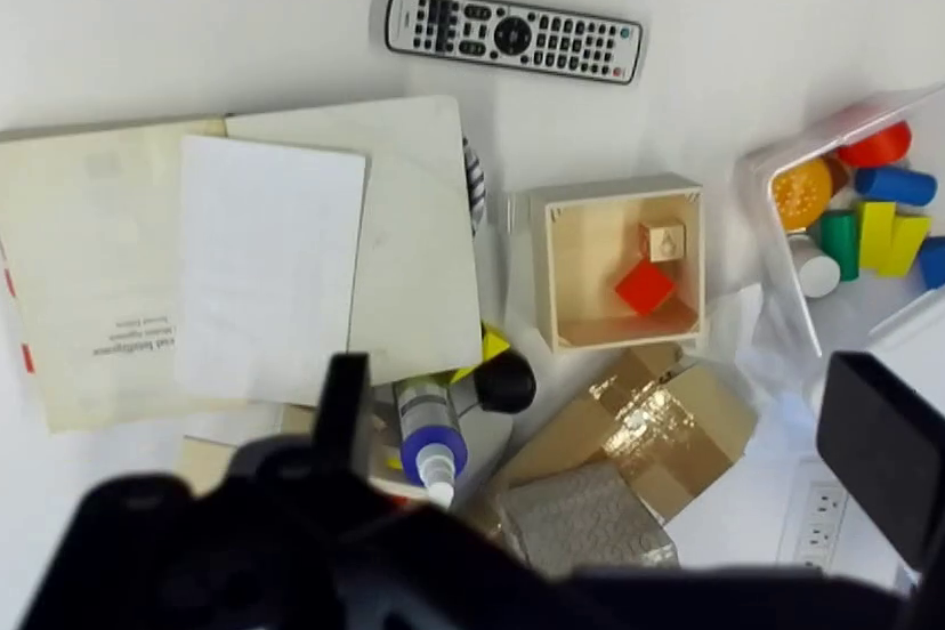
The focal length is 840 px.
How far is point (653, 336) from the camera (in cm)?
70.8
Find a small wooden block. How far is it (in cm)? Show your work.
Pixel: (878, 210)
Endpoints: (876, 202), (876, 269)
Span in pixels = 269 - 202 = 67 px
Physical span ~ 6.2 cm
Depth = focal length * physical span / span in pixels = 840 * 6.2 / 67 = 77.7 cm
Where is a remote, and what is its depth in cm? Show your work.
Pixel: (442, 25)
Endpoints: (385, 16), (639, 53)
Span in pixels = sqrt((639 - 385)**2 + (53 - 16)**2) = 257 px
Physical span ~ 20.7 cm
Depth = focal length * physical span / span in pixels = 840 * 20.7 / 257 = 67.7 cm
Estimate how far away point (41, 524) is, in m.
0.769
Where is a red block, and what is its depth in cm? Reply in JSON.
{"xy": [644, 288], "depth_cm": 72.7}
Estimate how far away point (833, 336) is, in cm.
78.7
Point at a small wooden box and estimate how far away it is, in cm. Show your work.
Pixel: (589, 216)
Endpoints: (535, 269), (703, 255)
Span in pixels = sqrt((703 - 535)**2 + (269 - 255)**2) = 169 px
Physical span ~ 14.2 cm
Depth = focal length * physical span / span in pixels = 840 * 14.2 / 169 = 70.6 cm
